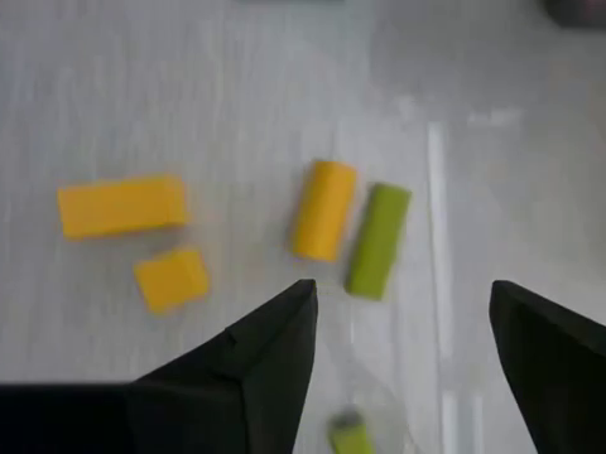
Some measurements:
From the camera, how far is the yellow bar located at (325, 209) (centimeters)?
approx. 24.8 cm

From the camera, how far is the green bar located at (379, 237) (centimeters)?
approx. 26.8 cm

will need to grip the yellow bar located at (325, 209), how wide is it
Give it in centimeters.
approx. 3.4 cm

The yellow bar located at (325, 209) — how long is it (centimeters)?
approx. 6.1 cm

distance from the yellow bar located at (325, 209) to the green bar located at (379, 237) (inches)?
approx. 1.7 in

